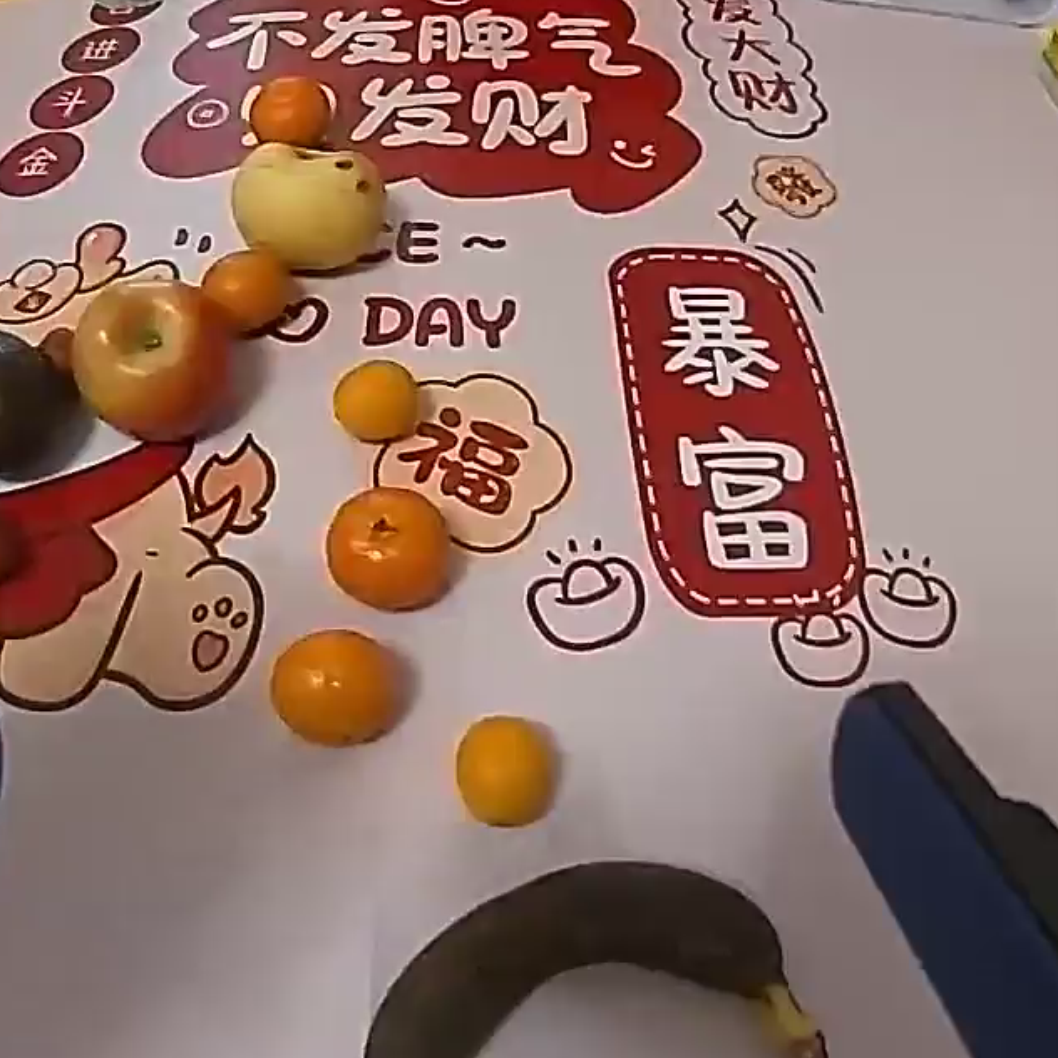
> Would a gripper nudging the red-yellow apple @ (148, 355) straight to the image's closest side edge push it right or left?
Left
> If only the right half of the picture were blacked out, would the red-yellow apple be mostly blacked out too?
No
